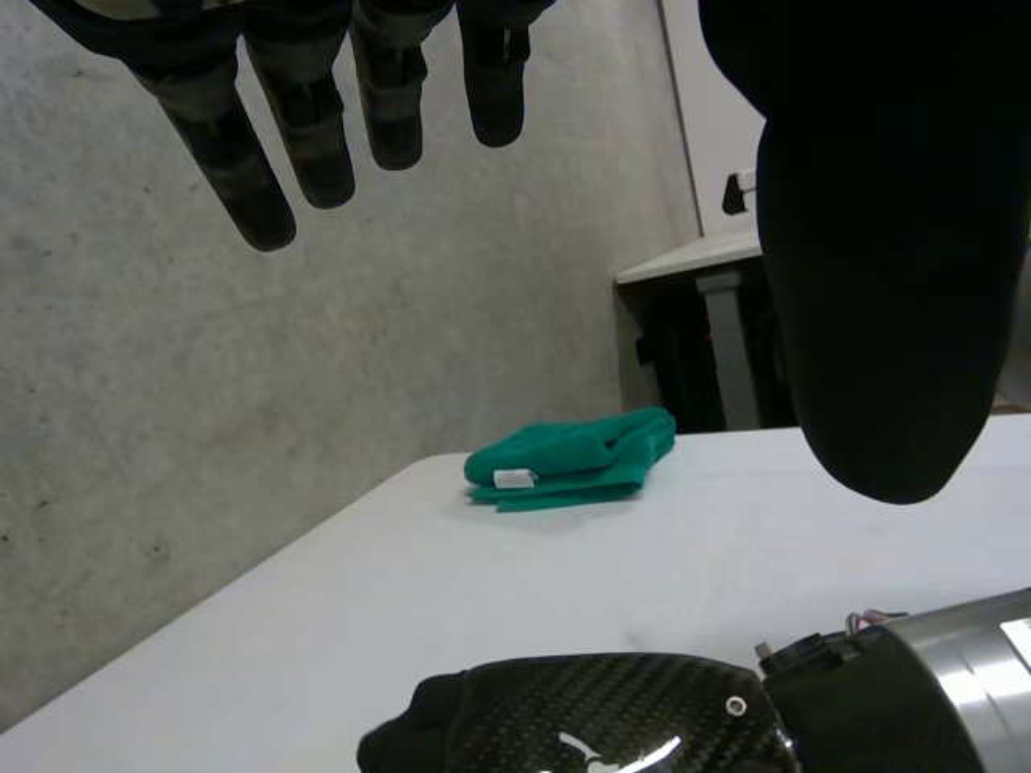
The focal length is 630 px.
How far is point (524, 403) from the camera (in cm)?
133.7
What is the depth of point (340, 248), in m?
0.93
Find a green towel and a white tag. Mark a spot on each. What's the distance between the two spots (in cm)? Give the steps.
Green towel: at (600, 459), depth ≈ 66.1 cm
White tag: at (506, 479), depth ≈ 71.1 cm
Difference in the image plane ≈ 10.2 cm
Depth difference = 71.1 − 66.1 = 5.0 cm
Total distance = √(difference in the image plane² + depth difference²) = √(10.2² + 5.0²) = 11.4 cm
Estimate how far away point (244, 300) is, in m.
0.78
